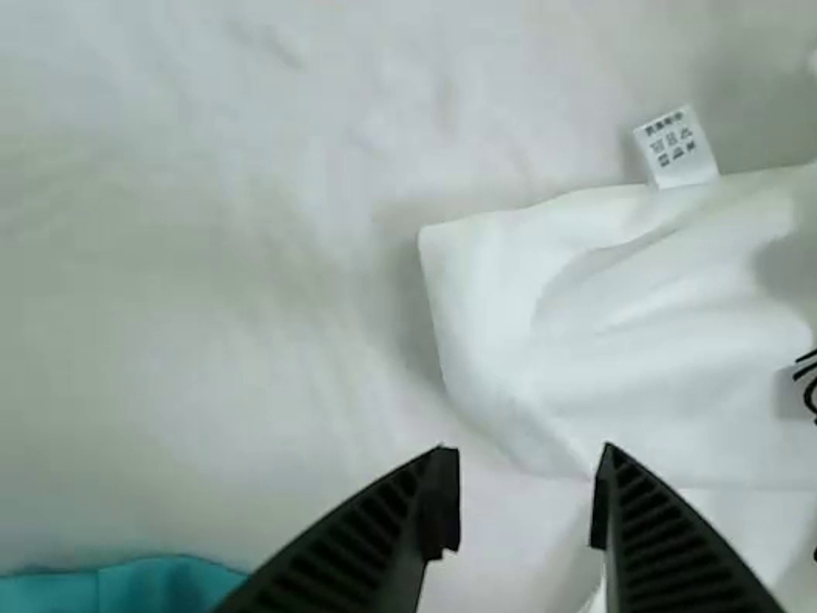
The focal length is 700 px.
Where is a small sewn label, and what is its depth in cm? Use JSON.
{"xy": [672, 143], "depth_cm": 15.6}
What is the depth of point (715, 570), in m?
0.10
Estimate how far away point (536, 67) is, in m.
0.15
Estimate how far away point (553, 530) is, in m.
0.21
